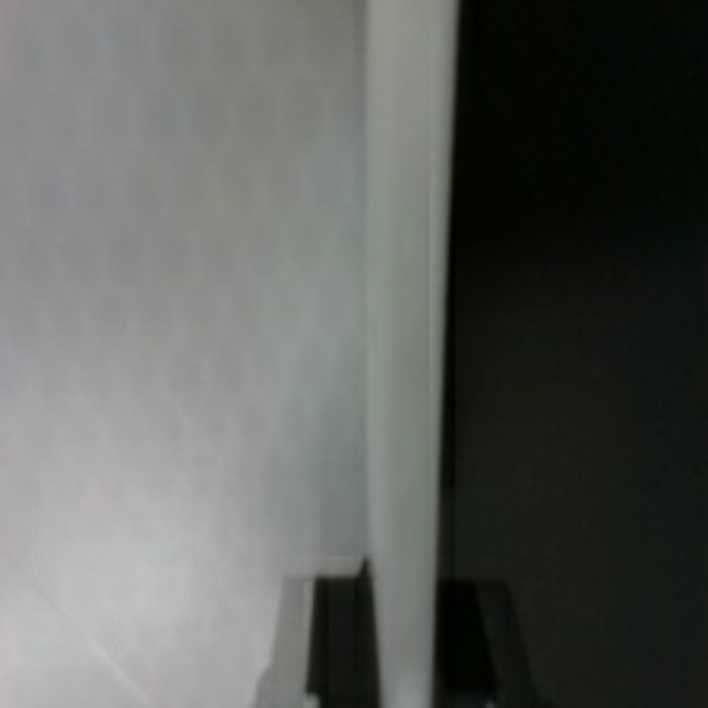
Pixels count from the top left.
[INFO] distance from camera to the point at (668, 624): 12.1cm
